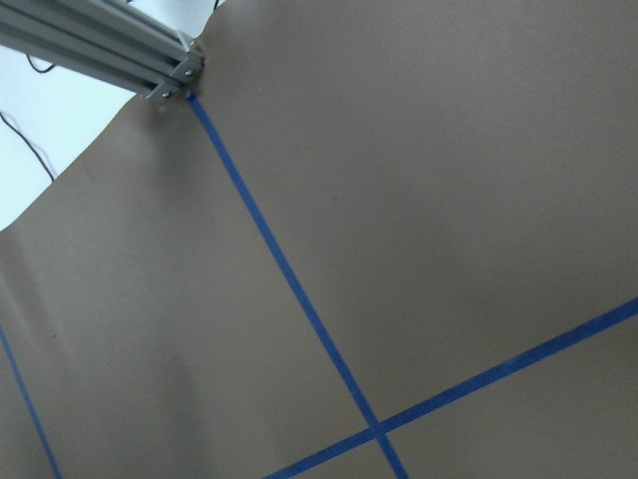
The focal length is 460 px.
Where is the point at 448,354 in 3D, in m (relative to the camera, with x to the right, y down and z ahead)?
(0.103, 0.093, 0.368)

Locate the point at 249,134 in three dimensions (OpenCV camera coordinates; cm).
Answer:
(-6.6, -9.8, 43.4)

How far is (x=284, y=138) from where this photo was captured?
42.1 cm

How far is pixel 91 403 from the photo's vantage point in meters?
0.53

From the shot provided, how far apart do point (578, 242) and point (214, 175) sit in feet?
1.05

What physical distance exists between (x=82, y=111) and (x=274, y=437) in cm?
52.5

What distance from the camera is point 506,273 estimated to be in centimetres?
35.0

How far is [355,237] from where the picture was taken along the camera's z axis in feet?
1.30

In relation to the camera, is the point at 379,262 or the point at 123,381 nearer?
the point at 379,262

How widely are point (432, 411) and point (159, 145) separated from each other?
0.36m

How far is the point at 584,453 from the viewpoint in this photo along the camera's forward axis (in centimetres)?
33.1

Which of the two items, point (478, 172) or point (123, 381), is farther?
point (123, 381)

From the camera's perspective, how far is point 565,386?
335mm

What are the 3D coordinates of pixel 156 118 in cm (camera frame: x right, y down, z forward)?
(-16.9, -12.4, 47.7)

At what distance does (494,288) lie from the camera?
353mm

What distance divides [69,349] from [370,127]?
16.93 inches

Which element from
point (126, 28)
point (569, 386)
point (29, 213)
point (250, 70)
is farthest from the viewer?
point (29, 213)

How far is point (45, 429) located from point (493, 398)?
0.52 metres

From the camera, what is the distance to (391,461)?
388mm

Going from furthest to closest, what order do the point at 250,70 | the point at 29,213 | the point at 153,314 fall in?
the point at 29,213, the point at 153,314, the point at 250,70

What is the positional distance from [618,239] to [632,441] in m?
0.14

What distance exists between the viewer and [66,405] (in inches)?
21.32

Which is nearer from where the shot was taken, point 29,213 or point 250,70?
point 250,70
